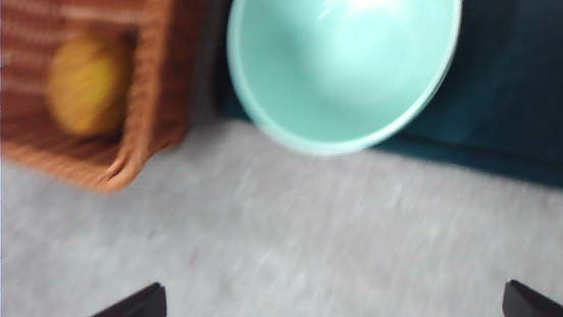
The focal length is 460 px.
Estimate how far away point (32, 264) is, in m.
0.416
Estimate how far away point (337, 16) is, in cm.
26.9
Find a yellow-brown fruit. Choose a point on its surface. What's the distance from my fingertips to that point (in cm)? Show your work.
Where the fingertips would meet: pixel (338, 296), depth: about 12.3 cm
Yellow-brown fruit: pixel (90, 83), depth: about 30.6 cm
Forward = object depth - fingertip depth = 30.6 - 12.3 = 18.3 cm
Right of the fingertips: about -16.3 cm
Down from the fingertips: about -9.8 cm
Distance = sqrt(forward^2 + right^2 + down^2) = sqrt(18.3^2 + (-16.3)^2 + (-9.8)^2) = 26.4 cm
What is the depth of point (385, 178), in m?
0.272
